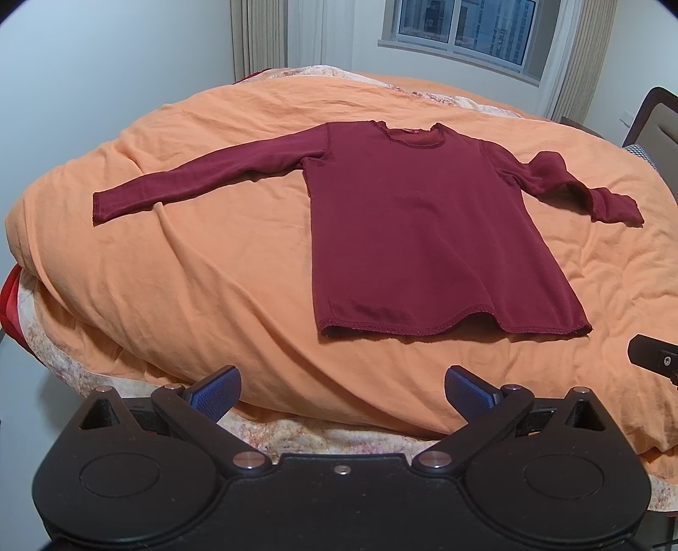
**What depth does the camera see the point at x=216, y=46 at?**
Looks like 1.929 meters.

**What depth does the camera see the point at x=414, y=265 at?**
Looks like 0.386 meters.

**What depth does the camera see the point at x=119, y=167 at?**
Looks like 0.491 meters.

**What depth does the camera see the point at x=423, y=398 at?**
Looks like 0.286 meters.

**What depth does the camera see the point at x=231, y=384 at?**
Looks like 0.127 meters.

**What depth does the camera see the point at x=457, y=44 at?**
Looks like 2.441 meters.

